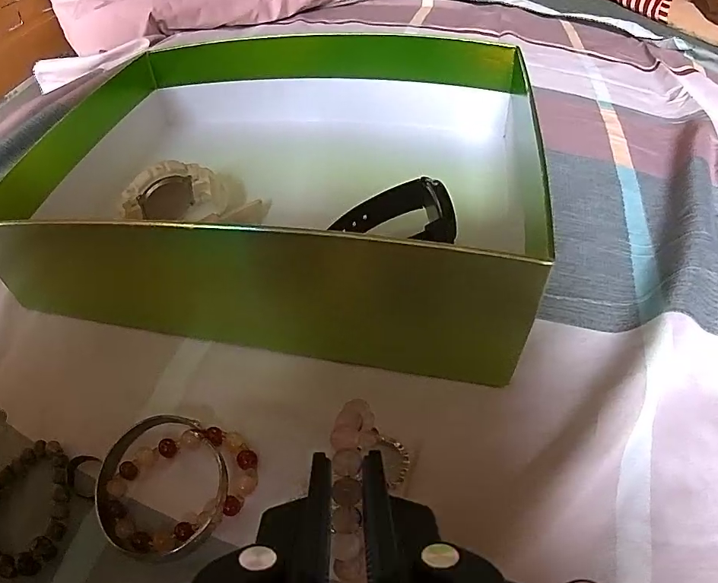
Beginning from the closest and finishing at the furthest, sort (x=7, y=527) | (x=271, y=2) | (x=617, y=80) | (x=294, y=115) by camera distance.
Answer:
(x=7, y=527) → (x=294, y=115) → (x=617, y=80) → (x=271, y=2)

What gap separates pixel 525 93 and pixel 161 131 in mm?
276

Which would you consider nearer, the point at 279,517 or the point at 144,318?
the point at 279,517

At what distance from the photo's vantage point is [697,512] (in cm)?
13.6

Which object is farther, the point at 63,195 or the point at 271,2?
the point at 271,2

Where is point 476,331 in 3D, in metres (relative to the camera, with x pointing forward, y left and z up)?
(0.160, -0.041, -0.014)

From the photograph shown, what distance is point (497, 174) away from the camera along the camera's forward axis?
27.8 cm

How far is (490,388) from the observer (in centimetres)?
18.3

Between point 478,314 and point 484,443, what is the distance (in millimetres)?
53

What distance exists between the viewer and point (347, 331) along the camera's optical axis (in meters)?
0.176

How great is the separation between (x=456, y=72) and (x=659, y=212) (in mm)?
158

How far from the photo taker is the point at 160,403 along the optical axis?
18.6 centimetres

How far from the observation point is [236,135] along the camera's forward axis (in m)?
0.328

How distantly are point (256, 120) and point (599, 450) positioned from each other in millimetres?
312

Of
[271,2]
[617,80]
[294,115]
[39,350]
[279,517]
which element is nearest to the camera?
[279,517]

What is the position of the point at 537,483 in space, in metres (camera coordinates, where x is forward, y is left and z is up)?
(0.154, -0.067, -0.069)

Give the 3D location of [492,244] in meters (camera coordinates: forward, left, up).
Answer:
(0.237, -0.069, 0.025)

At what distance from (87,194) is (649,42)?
0.675m

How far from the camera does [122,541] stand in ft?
0.472

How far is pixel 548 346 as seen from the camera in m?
0.195

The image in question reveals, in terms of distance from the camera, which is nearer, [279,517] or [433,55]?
[279,517]

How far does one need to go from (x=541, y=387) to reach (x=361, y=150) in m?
0.193

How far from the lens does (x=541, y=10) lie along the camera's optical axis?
1.820 feet
